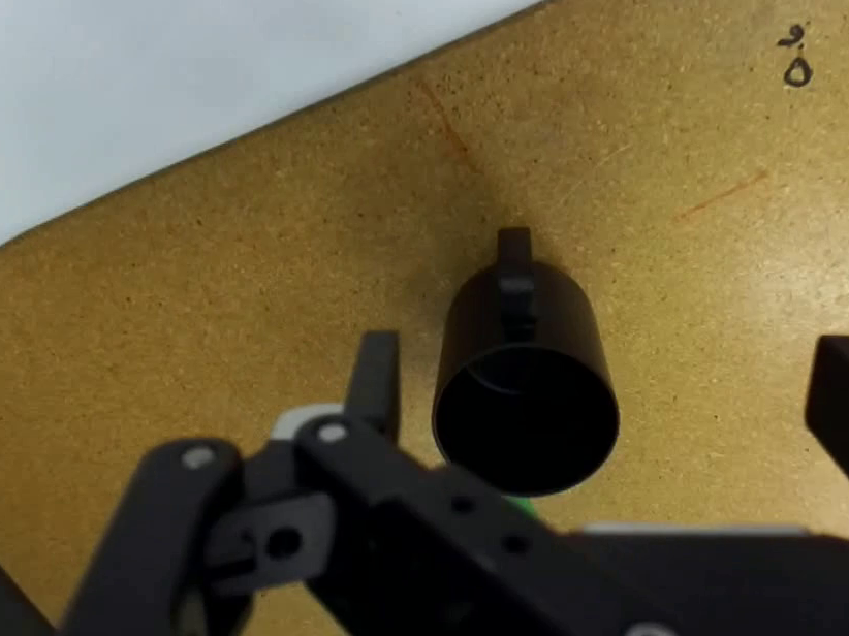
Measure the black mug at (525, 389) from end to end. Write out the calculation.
Real size ~ 12.4 cm
Opposite edges: (525, 229), (525, 495)
Size in the image = 495 - 229 = 266 px
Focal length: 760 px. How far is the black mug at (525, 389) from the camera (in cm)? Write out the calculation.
Depth = focal length * real size / size in the image = 760 * 12.4 / 266 = 35.4 cm
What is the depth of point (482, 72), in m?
0.365
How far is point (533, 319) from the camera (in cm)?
32.1
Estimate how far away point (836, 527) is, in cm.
47.6
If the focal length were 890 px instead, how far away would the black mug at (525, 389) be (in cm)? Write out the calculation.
Depth = focal length * real size / size in the image = 890 * 12.4 / 266 = 41.5 cm
